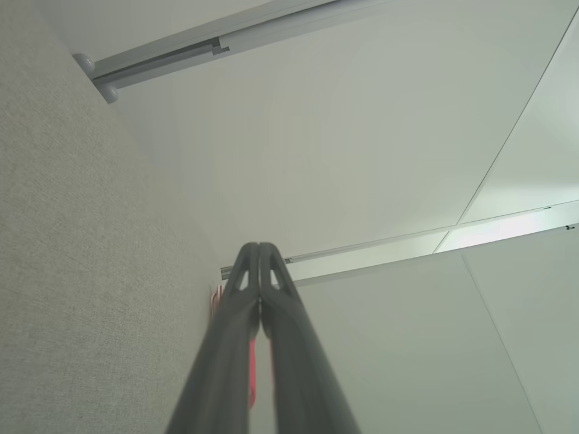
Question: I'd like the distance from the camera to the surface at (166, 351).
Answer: 35.1 centimeters

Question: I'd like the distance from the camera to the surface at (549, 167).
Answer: 99.7 centimeters

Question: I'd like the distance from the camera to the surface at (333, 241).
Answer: 125.2 centimeters

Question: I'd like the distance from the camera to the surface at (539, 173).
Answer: 101.3 centimeters

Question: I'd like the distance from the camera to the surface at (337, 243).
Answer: 127.1 centimeters

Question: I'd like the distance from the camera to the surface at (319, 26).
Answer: 59.6 centimeters

